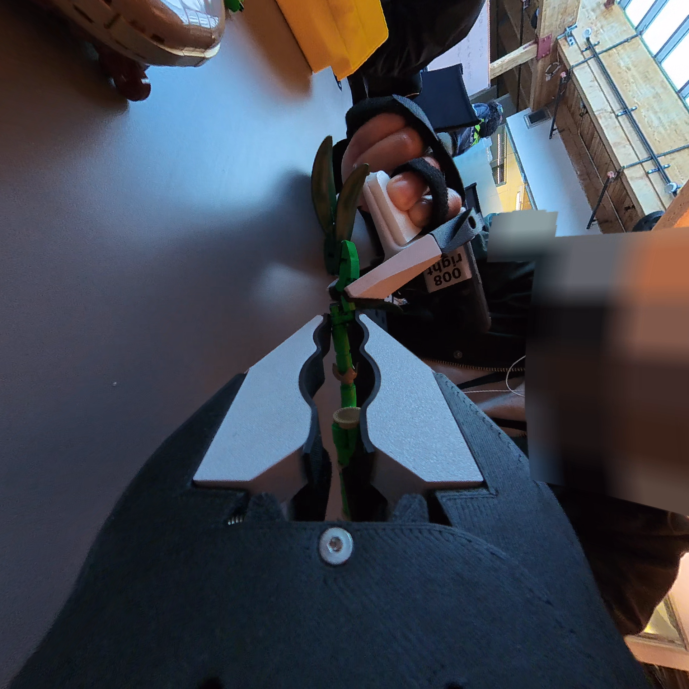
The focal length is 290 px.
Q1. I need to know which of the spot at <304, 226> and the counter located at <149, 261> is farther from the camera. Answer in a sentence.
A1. Looking at the spot at <304, 226> and the counter located at <149, 261>, the one further back is the spot at <304, 226>.

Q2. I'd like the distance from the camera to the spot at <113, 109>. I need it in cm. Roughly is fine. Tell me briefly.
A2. The depth of the spot at <113, 109> is 13 cm.

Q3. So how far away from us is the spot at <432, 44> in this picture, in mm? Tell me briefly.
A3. The spot at <432, 44> sits 884 mm from the camera.

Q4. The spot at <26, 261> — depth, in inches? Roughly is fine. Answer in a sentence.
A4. The distance from the camera to the spot at <26, 261> is 4 in.

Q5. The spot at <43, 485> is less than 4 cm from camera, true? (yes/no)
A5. no

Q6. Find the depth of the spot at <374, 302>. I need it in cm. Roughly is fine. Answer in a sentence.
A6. From where the picture was taken, the spot at <374, 302> is about 15 cm away.

